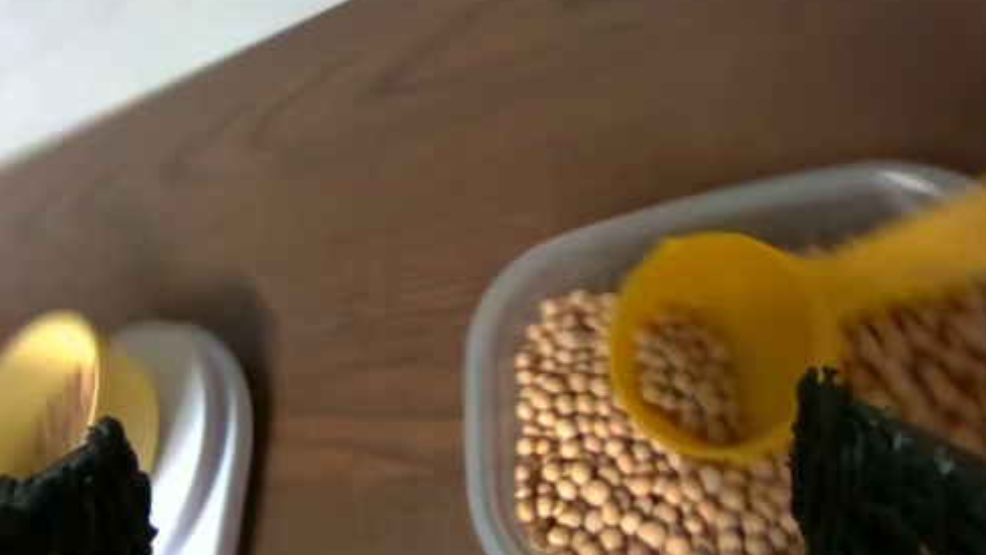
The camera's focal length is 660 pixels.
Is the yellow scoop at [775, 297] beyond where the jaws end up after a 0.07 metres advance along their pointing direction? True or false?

True.

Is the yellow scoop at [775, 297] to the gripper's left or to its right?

Right.

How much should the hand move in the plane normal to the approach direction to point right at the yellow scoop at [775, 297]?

0.096 metres right, 0.025 metres down.

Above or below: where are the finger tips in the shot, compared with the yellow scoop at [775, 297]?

Below.

